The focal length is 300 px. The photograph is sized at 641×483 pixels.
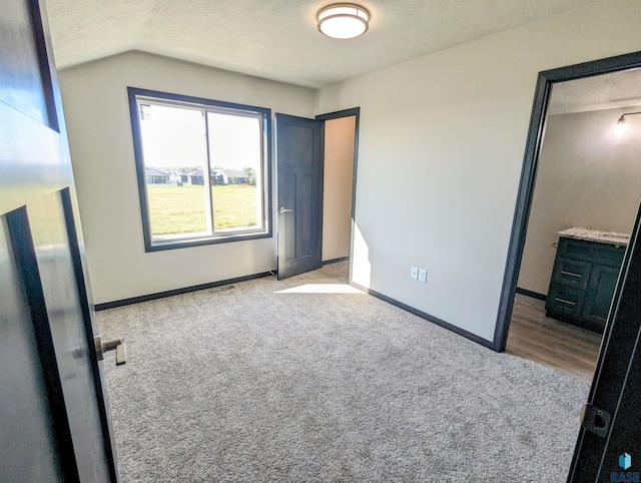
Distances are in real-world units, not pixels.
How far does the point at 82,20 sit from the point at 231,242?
7.95ft

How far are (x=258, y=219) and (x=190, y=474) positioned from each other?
3.01 metres

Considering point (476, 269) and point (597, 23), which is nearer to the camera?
point (597, 23)

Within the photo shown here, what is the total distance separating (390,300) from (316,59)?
262 cm

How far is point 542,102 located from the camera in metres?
2.10

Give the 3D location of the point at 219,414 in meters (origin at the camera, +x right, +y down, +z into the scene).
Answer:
(-0.60, 1.03, 1.77)

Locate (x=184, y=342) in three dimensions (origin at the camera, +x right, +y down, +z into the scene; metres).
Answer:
(-1.15, 0.86, 2.53)

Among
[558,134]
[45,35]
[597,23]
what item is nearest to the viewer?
[45,35]

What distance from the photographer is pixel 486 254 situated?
2521mm

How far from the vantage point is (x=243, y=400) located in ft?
6.20

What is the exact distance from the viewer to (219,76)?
10.9ft

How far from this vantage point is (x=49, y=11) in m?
1.50

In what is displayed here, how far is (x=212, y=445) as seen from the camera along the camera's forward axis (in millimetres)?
1576

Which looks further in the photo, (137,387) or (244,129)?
(244,129)

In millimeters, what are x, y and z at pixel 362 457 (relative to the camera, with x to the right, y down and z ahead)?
(214, 1113, 1530)

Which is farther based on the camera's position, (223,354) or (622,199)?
(622,199)

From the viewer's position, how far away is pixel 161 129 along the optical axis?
3.17 metres

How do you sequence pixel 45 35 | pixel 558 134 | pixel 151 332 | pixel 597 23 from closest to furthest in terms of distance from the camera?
pixel 45 35, pixel 597 23, pixel 151 332, pixel 558 134

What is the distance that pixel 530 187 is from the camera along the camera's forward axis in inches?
87.0

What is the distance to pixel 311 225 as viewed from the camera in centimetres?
435

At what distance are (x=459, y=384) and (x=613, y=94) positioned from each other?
117 inches

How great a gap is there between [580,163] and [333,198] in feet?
10.0

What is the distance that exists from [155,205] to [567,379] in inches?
159
